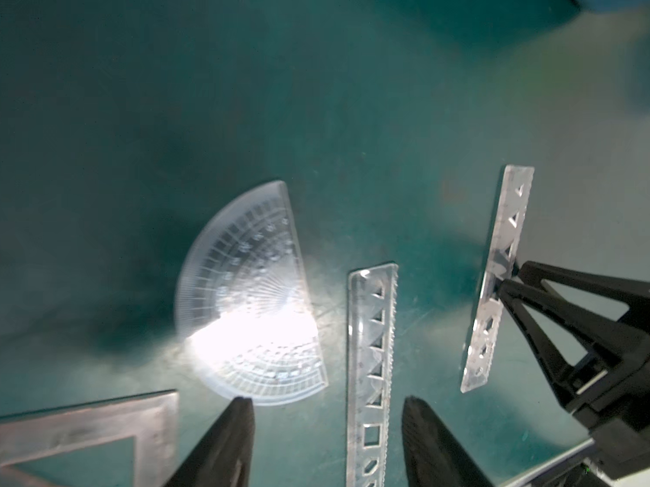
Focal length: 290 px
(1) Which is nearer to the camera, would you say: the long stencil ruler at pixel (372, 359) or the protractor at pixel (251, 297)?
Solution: The protractor.
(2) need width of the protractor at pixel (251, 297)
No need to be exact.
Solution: Roughly 6 centimeters.
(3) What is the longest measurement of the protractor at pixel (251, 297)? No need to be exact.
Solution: Roughly 9 centimeters.
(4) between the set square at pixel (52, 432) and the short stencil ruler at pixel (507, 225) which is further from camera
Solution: The short stencil ruler.
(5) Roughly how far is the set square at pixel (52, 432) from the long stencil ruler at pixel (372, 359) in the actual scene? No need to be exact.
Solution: Roughly 14 centimeters.
